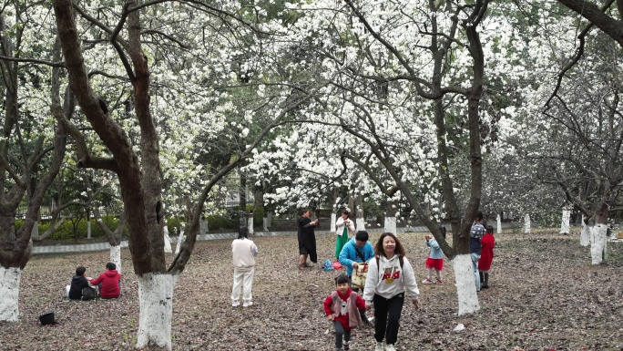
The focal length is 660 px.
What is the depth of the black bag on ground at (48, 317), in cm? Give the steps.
Edge pixels: (38, 318), (55, 318)
Physical span ≈ 31.9 cm
Span in the image = 55 − 38 = 17 px
Depth = focal length × physical span ÷ span in the image = 660 × 31.9 ÷ 17 = 1238.5 cm
